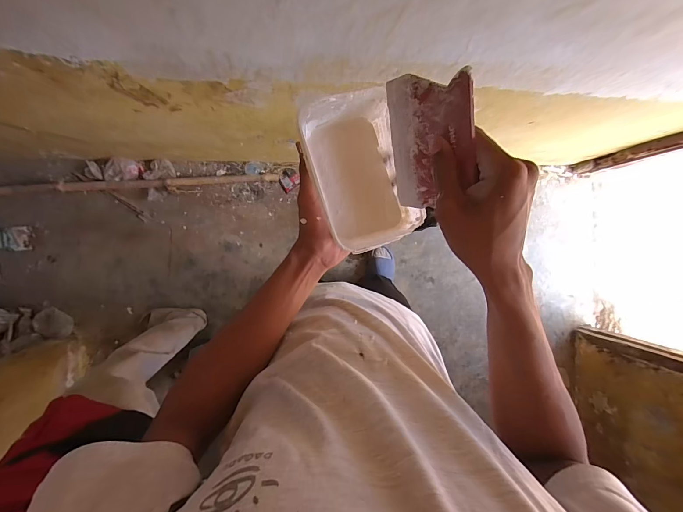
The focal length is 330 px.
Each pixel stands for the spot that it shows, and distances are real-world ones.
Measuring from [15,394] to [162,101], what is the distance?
103.1cm

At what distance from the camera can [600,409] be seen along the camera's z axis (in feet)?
4.720

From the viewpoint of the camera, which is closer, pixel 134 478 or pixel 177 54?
pixel 134 478

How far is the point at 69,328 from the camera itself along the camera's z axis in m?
1.301

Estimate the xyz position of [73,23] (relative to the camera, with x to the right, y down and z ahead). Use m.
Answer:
(-0.443, -0.385, 0.538)

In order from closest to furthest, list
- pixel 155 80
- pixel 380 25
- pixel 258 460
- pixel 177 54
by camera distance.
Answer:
1. pixel 258 460
2. pixel 380 25
3. pixel 177 54
4. pixel 155 80

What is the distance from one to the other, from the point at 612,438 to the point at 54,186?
2496 millimetres

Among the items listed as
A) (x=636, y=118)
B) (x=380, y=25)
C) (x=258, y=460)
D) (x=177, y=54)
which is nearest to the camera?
(x=258, y=460)

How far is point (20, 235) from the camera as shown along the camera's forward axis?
4.118ft

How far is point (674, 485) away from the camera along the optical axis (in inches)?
46.56

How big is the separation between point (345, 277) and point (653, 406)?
4.186ft

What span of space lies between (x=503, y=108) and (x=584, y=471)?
898 millimetres

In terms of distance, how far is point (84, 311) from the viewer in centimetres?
128.9

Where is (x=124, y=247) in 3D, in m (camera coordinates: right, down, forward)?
(-0.873, -0.035, 1.312)

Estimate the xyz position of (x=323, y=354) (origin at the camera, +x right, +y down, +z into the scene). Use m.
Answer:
(-0.019, 0.104, 0.342)

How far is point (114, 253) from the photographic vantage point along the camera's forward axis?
1300 millimetres

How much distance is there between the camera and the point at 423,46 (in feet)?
2.015

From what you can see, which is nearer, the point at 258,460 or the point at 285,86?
the point at 258,460

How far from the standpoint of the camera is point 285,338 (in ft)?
1.334

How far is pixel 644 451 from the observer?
127.5 centimetres

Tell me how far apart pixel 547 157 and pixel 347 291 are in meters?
1.438

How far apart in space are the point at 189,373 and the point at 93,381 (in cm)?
49.5

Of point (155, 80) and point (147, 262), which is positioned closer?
point (155, 80)
